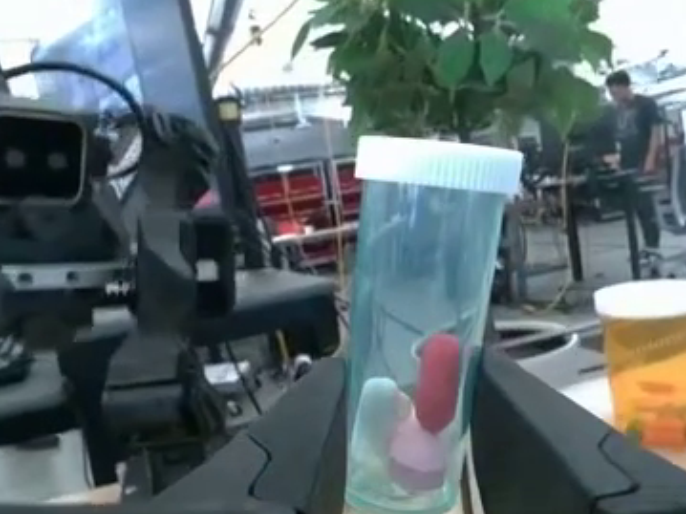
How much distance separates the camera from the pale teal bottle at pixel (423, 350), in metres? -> 0.099
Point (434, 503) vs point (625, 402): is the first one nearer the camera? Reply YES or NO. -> YES
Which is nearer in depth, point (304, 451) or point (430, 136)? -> point (304, 451)
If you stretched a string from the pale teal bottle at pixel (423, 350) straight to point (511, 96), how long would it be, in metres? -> 0.398
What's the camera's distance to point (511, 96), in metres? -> 0.457
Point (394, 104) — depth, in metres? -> 0.473
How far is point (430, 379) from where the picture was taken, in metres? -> 0.100
